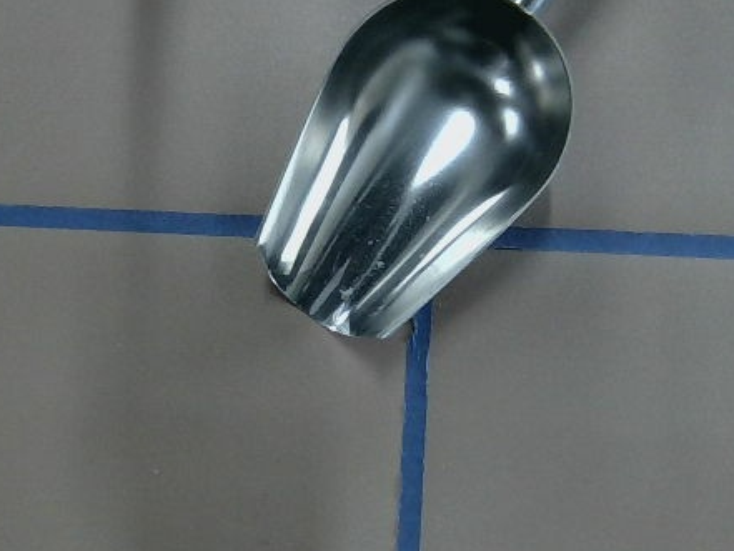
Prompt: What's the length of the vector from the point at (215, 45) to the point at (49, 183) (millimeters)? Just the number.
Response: 100

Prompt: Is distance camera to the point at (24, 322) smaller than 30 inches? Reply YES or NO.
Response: YES

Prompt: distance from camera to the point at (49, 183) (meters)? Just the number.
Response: 0.348

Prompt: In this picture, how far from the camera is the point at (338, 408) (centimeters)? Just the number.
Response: 33.7

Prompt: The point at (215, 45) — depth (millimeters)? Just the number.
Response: 351

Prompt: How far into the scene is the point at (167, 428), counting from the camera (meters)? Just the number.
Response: 0.338

